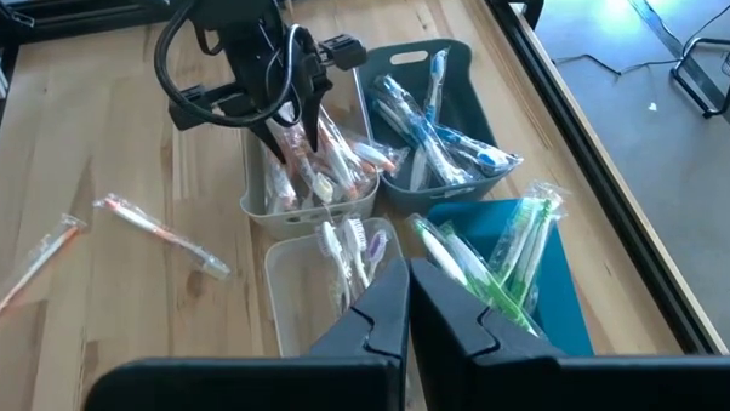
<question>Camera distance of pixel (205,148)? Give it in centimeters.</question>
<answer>about 50.8 centimeters</answer>
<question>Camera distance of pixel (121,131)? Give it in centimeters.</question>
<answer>about 52.4 centimeters</answer>
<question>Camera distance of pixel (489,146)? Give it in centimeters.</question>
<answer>about 40.1 centimeters</answer>
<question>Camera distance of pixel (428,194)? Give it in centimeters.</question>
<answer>about 37.8 centimeters</answer>
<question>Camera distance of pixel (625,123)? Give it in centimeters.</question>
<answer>about 152.5 centimeters</answer>
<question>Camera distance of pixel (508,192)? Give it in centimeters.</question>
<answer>about 46.2 centimeters</answer>
